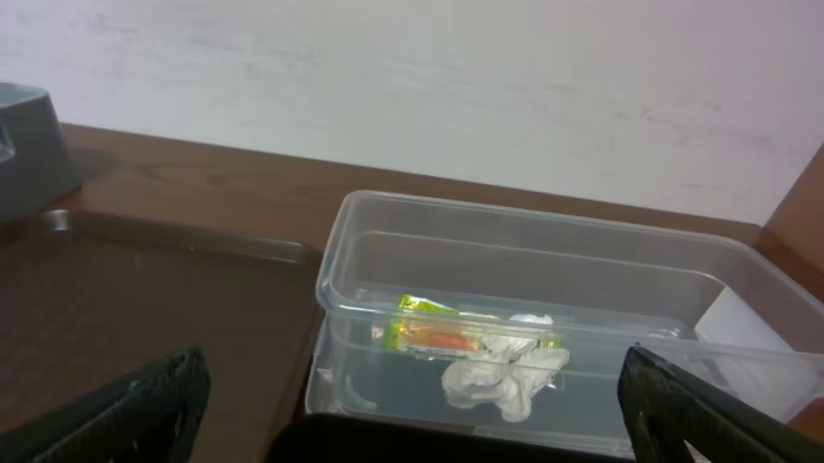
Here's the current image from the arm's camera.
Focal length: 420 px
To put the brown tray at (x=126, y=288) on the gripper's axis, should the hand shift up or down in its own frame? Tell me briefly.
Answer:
Shift down.
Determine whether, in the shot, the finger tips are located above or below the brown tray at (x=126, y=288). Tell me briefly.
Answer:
In the shot, the finger tips are below the brown tray at (x=126, y=288).
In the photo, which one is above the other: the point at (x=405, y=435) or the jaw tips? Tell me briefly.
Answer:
The jaw tips appear above the point at (x=405, y=435) in the photo.
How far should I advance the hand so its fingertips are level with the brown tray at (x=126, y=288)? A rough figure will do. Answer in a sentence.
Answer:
Along where the gripper points, the separation between its tips and the brown tray at (x=126, y=288) is 21 centimeters.
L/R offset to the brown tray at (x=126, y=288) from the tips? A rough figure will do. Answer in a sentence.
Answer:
Taken left-right from the claw, the brown tray at (x=126, y=288) is located 23 centimeters to the left.
